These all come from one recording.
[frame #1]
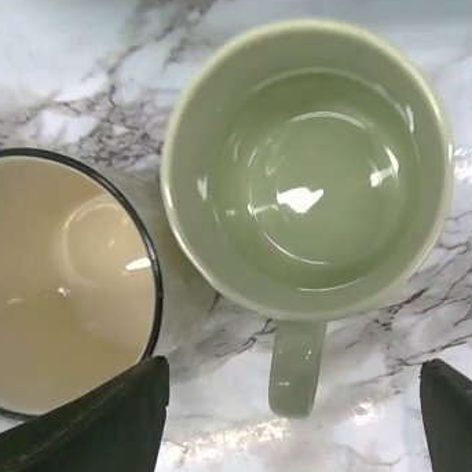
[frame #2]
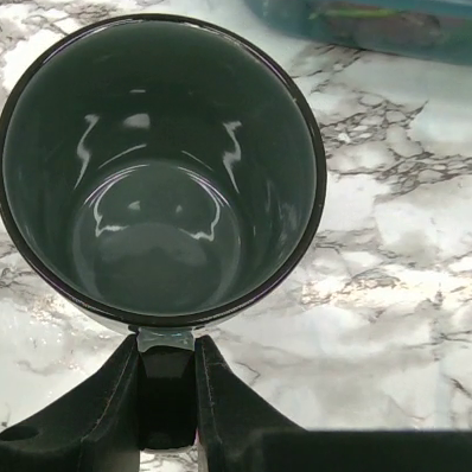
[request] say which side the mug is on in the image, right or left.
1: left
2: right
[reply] 1
